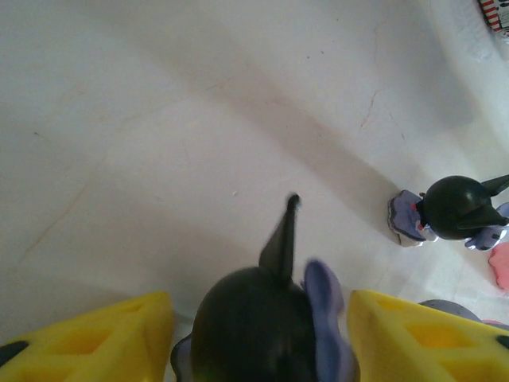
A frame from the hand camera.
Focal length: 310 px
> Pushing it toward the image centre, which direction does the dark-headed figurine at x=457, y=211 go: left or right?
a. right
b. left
b
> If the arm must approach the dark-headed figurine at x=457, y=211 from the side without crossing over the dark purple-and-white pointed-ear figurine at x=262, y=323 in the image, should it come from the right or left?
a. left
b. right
b
